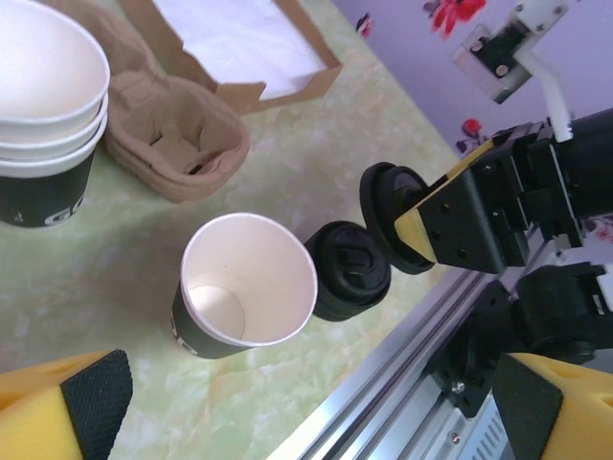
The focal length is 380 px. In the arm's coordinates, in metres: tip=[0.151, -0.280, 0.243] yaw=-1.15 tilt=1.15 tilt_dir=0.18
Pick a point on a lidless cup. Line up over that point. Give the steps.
Lidless cup: at (247, 286)
Spot straight below the gripper: (159, 427)
Error right in the picture ≈ 0.042 m
Error up in the picture ≈ 0.106 m
Picture right, in the arm's axes = (cos(yaw), sin(yaw)) = (cos(-1.15), sin(-1.15)) = (0.408, -0.913)
Picture up, in the arm's axes = (-sin(yaw), cos(yaw)) = (0.913, 0.408)
Move = error right × picture right + error up × picture up = 0.042 × (0.408, -0.913) + 0.106 × (0.913, 0.408) = (0.114, 0.005) m
Target = tip + move = (0.151, -0.280) + (0.114, 0.005) = (0.265, -0.275) m
Length of the move = √(0.114² + 0.005²) = 0.114 m
Lined up before the move (within 0.02 m)? 0.114 ≥ 0.02, so no
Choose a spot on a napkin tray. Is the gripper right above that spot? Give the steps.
Napkin tray: at (239, 96)
Spot straight below the gripper: (159, 427)
Error right in the picture ≈ 0.005 m
Error up in the picture ≈ 0.313 m
Picture right, in the arm's axes = (cos(yaw), sin(yaw)) = (cos(-1.15), sin(-1.15)) = (0.408, -0.913)
Picture up, in the arm's axes = (-sin(yaw), cos(yaw)) = (0.913, 0.408)
Move = error right × picture right + error up × picture up = 0.005 × (0.408, -0.913) + 0.313 × (0.913, 0.408) = (0.288, 0.123) m
Target = tip + move = (0.151, -0.280) + (0.288, 0.123) = (0.439, -0.157) m
Length of the move = √(0.288² + 0.123²) = 0.313 m
Lined up (within 0.02 m)? 0.313 ≥ 0.02, so no
